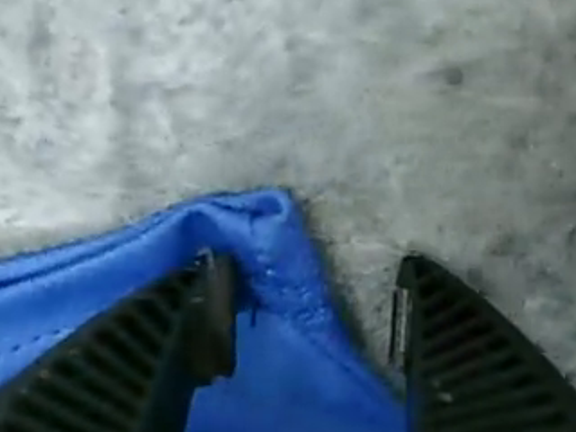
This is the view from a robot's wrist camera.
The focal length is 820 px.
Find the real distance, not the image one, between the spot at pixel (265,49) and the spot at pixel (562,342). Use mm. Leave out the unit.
64
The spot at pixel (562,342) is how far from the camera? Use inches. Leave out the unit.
5.0
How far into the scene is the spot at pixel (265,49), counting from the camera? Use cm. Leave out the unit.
10.0
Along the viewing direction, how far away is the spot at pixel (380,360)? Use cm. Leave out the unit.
12.4
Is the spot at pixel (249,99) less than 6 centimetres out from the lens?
No
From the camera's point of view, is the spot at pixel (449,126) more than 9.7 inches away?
No
